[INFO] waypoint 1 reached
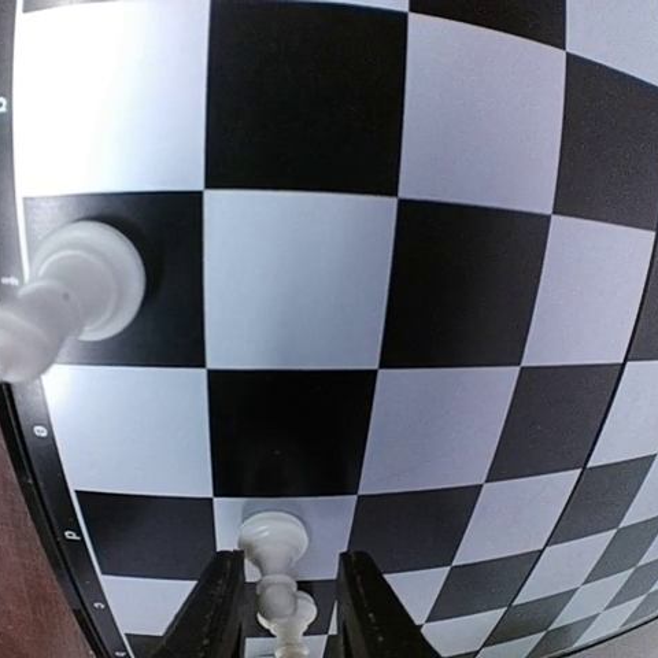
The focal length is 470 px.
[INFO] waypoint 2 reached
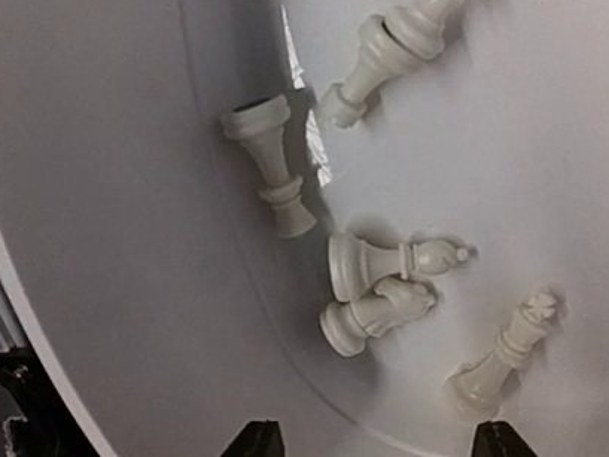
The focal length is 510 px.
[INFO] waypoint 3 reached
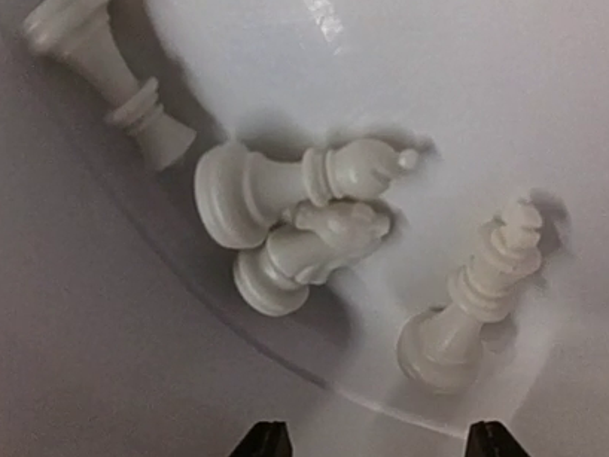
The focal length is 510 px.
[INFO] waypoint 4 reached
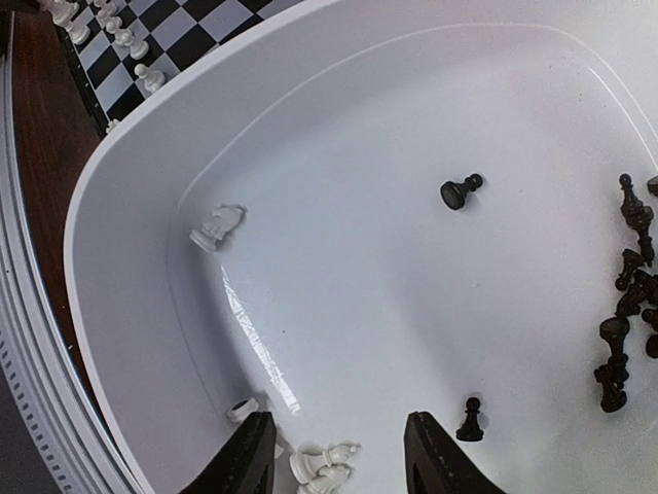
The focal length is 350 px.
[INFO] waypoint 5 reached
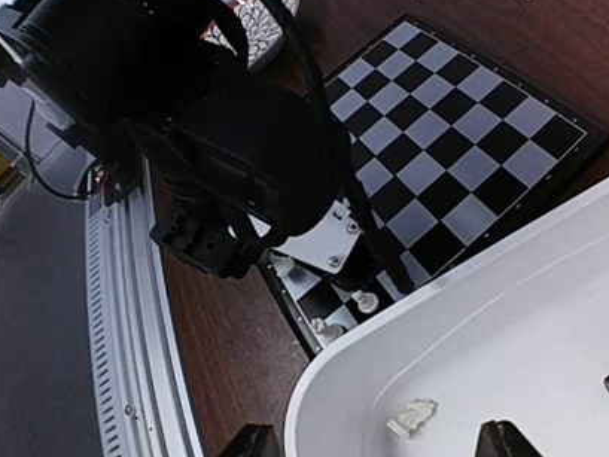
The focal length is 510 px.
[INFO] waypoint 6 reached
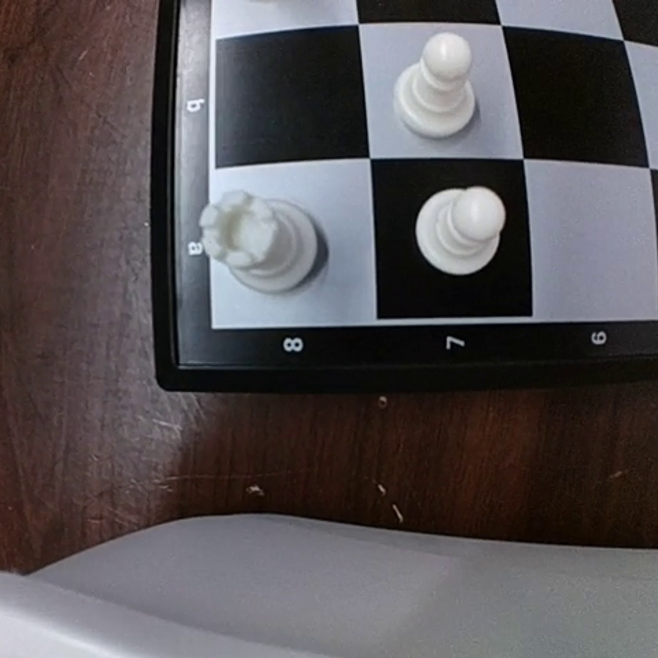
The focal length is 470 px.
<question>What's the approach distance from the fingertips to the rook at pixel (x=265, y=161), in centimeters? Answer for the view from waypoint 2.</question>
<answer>Approx. 6.1cm.</answer>
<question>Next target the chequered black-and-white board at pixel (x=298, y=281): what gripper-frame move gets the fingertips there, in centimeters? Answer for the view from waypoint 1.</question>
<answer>0.1cm to the right / 6.3cm up / 1.1cm forward.</answer>
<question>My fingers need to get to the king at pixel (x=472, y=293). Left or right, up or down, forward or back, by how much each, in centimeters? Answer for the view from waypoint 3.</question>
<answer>1.9cm to the right / 2.8cm up / 1.6cm forward.</answer>
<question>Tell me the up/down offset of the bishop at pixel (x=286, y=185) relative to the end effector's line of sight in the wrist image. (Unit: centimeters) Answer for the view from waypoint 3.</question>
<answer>4.9cm up.</answer>
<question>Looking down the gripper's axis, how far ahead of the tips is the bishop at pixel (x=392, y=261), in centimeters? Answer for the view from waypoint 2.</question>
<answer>Approx. 5.7cm.</answer>
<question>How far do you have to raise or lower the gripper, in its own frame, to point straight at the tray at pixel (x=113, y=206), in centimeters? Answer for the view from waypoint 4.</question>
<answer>4.5cm up.</answer>
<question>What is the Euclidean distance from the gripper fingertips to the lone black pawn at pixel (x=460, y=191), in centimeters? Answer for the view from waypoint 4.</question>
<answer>Approx. 13.2cm.</answer>
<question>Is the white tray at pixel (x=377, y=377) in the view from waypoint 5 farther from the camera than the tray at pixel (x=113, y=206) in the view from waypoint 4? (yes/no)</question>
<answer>Yes.</answer>
